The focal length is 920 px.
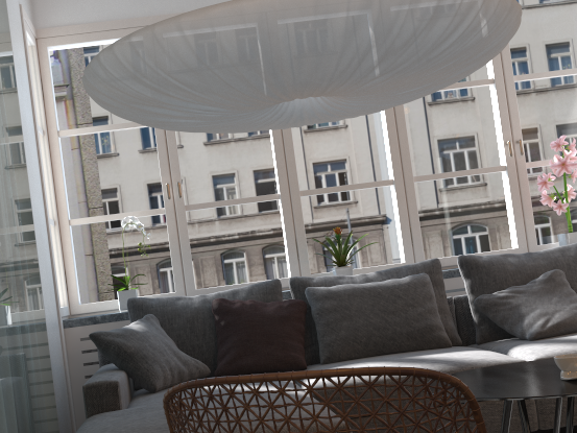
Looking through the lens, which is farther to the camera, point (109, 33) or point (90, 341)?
point (109, 33)

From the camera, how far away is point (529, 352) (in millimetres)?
4209

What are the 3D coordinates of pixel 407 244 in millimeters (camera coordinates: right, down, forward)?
(704, 170, 5570)

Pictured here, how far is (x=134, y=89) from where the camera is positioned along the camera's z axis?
2.82m

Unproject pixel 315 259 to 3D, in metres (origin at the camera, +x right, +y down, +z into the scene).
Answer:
(1.71, 2.76, 59.44)

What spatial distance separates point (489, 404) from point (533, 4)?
2105 inches

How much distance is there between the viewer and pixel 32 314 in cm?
401

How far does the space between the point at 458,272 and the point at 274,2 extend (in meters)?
3.10

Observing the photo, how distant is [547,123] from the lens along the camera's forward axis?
5367cm

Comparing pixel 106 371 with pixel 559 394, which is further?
pixel 106 371

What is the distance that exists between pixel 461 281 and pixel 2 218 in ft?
8.92

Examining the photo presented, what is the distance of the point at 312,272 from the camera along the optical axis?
59432 mm

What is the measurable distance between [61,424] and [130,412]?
101 cm

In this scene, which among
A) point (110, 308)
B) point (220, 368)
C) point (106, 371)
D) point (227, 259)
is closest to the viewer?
point (106, 371)

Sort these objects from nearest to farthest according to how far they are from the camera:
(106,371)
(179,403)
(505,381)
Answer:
(179,403)
(505,381)
(106,371)

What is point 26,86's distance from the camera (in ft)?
15.7

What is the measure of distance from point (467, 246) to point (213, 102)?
174ft

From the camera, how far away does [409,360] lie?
4250 mm

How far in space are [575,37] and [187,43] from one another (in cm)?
5427

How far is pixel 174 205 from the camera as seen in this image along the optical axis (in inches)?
214

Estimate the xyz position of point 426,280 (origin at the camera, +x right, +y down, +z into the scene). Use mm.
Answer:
(707, 331, 4828)

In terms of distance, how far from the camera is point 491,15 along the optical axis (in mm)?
2770

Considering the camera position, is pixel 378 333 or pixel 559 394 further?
pixel 378 333
